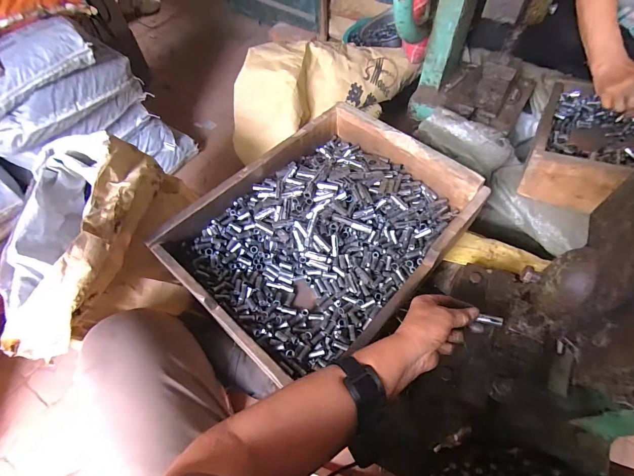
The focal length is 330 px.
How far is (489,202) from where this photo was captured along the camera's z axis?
69.9 cm

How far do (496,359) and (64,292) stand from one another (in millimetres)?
565

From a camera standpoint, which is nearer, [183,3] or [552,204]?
[552,204]

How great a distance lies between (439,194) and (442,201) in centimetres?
1.5

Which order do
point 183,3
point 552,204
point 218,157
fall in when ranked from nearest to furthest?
point 552,204
point 218,157
point 183,3

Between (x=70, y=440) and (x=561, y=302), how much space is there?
3.368 feet

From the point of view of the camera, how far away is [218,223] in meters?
0.579

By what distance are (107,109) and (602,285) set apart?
1.149 meters

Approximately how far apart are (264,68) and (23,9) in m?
0.526

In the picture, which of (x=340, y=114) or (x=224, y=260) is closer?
(x=224, y=260)

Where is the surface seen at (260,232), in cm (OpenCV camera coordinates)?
(-10.0, -0.9, 58.8)

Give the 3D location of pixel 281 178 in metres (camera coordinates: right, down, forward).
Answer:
(-0.064, -0.108, 0.609)

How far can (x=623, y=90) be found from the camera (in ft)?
2.103

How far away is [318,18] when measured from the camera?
1439 millimetres

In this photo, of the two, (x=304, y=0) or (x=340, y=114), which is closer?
(x=340, y=114)

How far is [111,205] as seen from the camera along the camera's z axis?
476mm

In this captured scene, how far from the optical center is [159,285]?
57.1cm

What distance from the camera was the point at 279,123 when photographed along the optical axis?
2.715 feet

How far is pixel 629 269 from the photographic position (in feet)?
0.835

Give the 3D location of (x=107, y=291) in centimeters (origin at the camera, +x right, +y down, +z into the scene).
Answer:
(-32.0, 8.2, 51.2)

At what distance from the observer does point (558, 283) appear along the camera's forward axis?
31.2cm

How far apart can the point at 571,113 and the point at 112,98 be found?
114.9 centimetres

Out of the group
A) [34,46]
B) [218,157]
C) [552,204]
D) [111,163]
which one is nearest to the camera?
[111,163]
